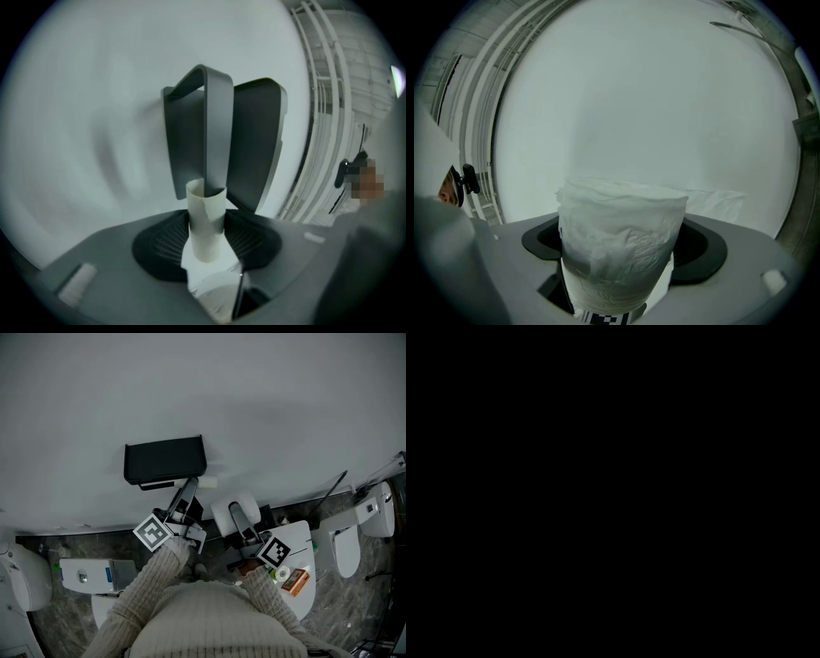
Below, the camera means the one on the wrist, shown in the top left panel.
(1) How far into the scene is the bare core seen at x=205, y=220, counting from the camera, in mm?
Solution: Approx. 76 millimetres
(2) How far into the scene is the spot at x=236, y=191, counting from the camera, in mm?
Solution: Approx. 135 millimetres
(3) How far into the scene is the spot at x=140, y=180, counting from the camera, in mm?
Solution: Approx. 106 millimetres
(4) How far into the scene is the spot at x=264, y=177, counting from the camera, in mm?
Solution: Approx. 93 millimetres
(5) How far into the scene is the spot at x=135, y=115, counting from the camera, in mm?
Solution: Approx. 84 millimetres
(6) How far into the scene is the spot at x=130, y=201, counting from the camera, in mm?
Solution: Approx. 106 millimetres
